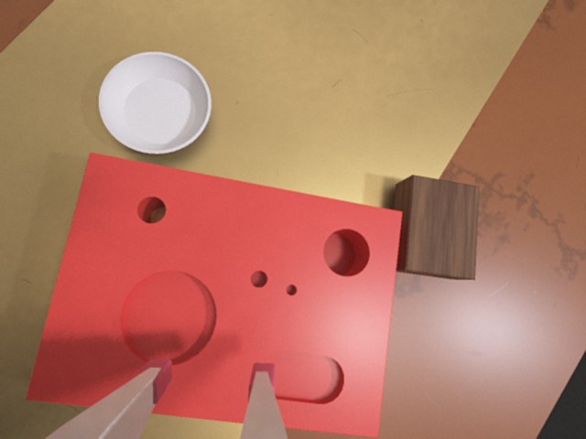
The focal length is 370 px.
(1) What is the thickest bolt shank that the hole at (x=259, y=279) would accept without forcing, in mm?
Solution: 10 mm.
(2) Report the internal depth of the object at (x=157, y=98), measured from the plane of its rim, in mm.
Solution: 13 mm.
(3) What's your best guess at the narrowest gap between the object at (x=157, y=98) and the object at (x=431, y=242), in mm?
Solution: 133 mm.
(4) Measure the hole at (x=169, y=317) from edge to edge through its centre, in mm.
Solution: 49 mm.
